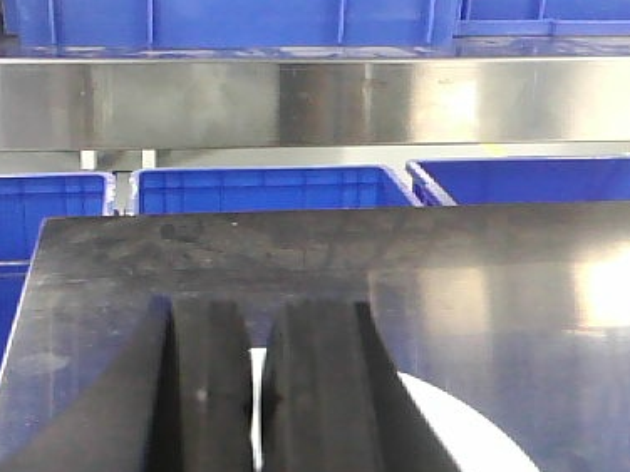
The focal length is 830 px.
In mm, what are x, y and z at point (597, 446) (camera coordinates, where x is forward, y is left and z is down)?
(366, -116, 86)

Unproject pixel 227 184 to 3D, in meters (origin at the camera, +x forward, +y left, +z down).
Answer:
(1.226, 0.131, -0.076)

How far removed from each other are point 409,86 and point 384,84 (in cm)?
1.7

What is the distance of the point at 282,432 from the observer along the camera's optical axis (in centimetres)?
8.9

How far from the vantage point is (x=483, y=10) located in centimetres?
70.9

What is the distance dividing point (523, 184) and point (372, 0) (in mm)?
879

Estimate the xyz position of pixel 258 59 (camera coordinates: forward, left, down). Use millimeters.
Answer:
(526, 36, -114)

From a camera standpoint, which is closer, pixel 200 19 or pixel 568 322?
pixel 568 322

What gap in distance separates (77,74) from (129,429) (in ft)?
1.495

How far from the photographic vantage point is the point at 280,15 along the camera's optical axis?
570 mm

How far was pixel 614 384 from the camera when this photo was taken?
40.9 cm

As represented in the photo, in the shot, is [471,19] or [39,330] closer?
[39,330]

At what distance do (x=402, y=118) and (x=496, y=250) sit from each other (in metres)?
0.108

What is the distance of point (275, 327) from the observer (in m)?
0.109

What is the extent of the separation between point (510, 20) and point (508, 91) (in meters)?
0.160

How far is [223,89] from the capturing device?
0.527m

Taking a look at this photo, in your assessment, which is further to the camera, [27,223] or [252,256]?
[27,223]

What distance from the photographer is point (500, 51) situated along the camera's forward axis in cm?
59.2

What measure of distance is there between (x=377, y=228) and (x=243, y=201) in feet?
2.276

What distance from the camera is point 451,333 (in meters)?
0.437

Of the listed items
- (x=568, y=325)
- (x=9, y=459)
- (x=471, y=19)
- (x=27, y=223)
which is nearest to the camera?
(x=9, y=459)

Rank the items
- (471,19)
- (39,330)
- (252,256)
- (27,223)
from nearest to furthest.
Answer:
(39,330) < (252,256) < (471,19) < (27,223)

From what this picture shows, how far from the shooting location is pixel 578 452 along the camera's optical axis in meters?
0.361
